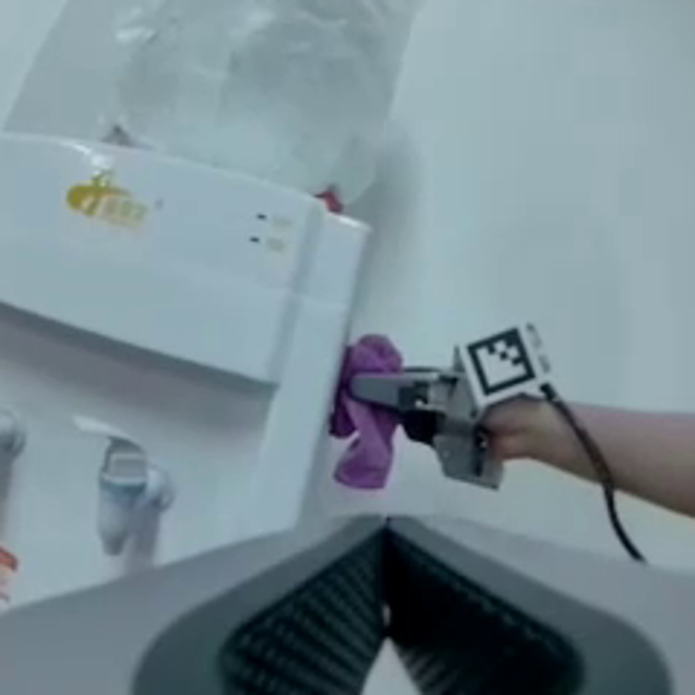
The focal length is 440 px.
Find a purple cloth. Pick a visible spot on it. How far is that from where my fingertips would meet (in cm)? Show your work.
Where the fingertips would meet: pixel (385, 505), depth ~ 11.0 cm
Purple cloth: pixel (362, 466), depth ~ 45.0 cm
Ahead = object depth - fingertip depth = 45.0 - 11.0 = 34.0 cm
Right of the fingertips ~ -0.1 cm
Down from the fingertips ~ 12.0 cm
Straight-line distance = sqrt(ahead**2 + right**2 + down**2) = sqrt(34.0**2 + (-0.1)**2 + 12.0**2) = 36.1 cm
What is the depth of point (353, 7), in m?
0.317
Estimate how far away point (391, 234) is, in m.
0.690
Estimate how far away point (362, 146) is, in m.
0.365
